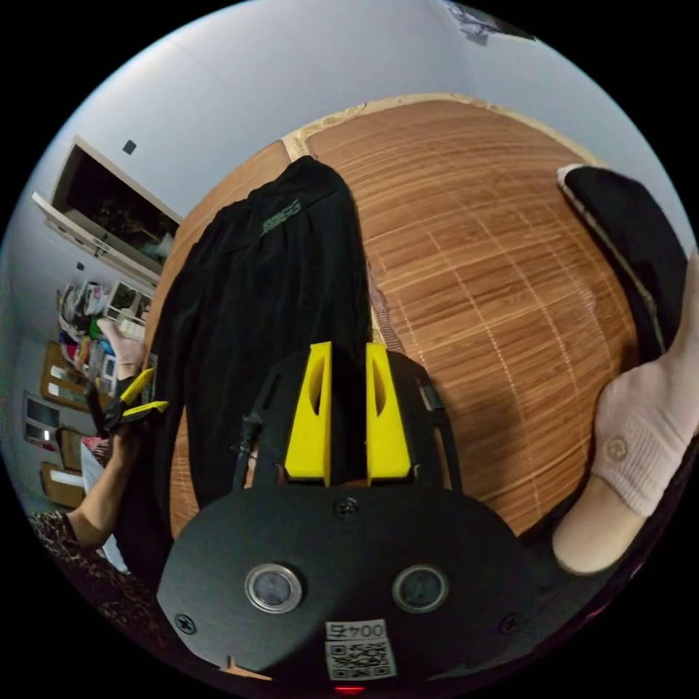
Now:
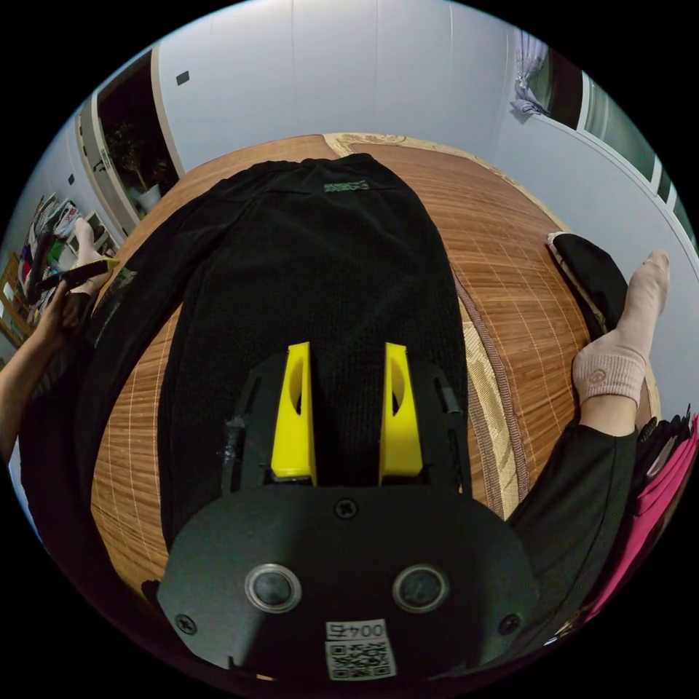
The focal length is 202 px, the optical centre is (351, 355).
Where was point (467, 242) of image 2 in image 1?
[421, 240]
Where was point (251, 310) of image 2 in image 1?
[218, 404]
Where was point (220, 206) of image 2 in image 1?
[193, 281]
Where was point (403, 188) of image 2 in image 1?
[336, 192]
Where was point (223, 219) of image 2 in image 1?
[194, 301]
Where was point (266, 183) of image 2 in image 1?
[222, 239]
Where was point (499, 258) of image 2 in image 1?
[474, 248]
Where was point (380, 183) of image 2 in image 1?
[313, 195]
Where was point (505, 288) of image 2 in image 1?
[477, 308]
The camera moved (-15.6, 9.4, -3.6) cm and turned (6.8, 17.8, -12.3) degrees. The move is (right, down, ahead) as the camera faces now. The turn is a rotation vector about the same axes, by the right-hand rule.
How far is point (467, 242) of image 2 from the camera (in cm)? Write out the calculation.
Match in image 1: (421, 240)
Lens distortion: too large to triangulate
Depth ~ 27.2 cm
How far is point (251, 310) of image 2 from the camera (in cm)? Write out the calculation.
Match in image 1: (218, 404)
Lens distortion: too large to triangulate
Depth ~ 20.3 cm
